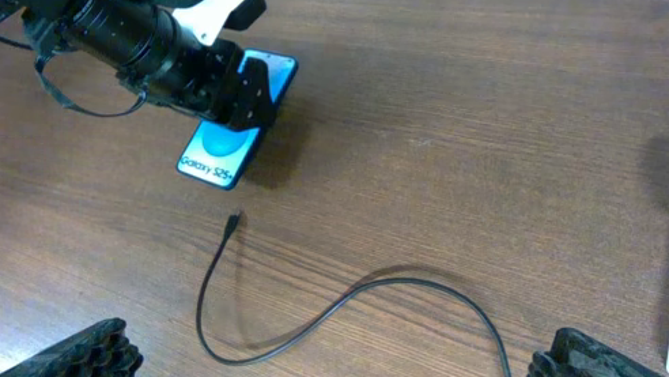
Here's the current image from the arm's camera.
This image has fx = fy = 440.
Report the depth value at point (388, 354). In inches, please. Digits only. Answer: 14.4
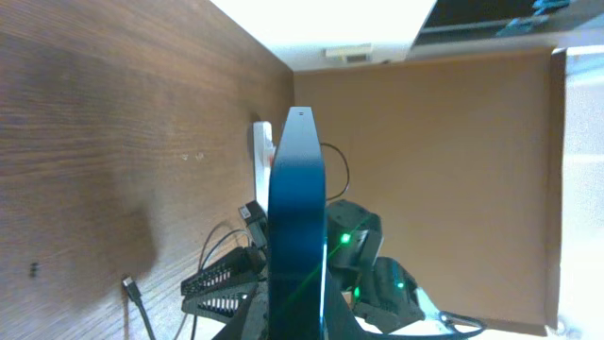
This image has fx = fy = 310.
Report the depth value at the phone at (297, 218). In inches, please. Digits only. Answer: 2.3
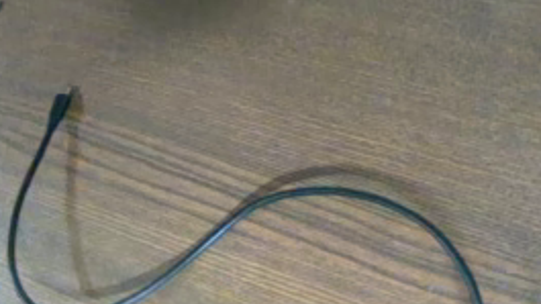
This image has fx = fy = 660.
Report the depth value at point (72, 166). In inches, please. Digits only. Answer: 16.7
